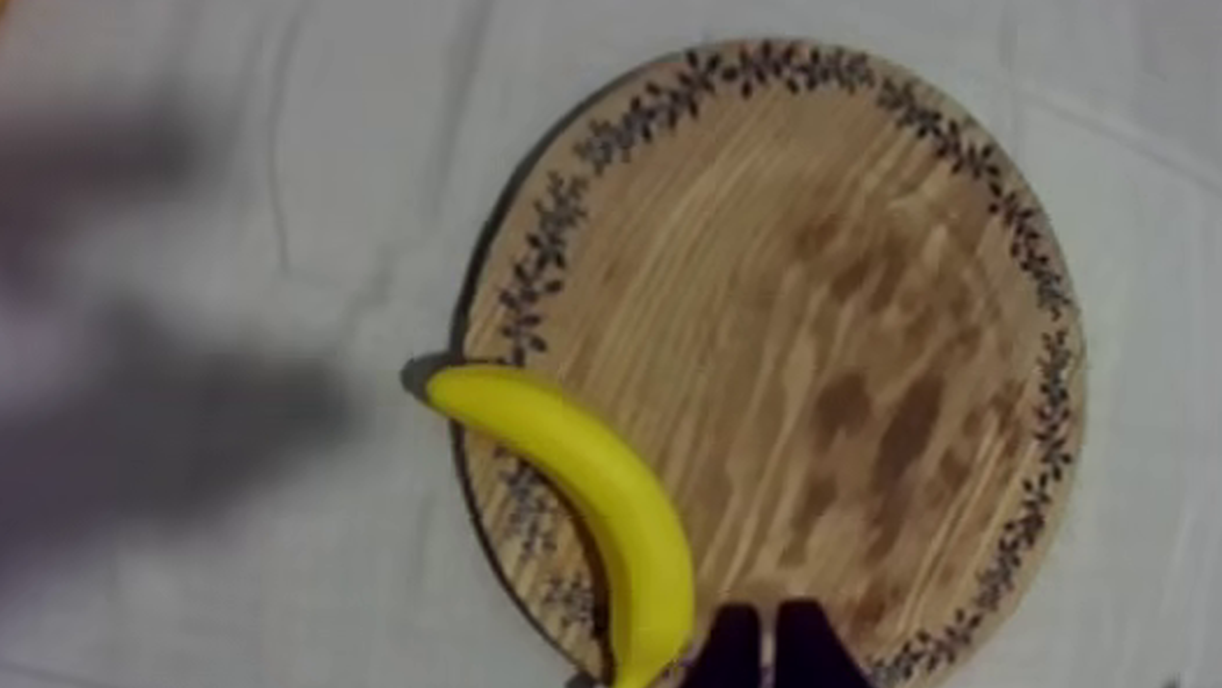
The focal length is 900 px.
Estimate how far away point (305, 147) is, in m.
0.325
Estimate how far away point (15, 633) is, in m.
0.267
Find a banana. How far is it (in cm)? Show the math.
Location: (500, 400)
Endpoints: (502, 368), (667, 665)
Span in pixels = √((667 - 502)² + (665 - 368)²) = 340 px
Real span ≈ 13.6 cm
Depth = focal length × real span / span in pixels = 900 × 13.6 / 340 = 36.0 cm
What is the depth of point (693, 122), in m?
0.390
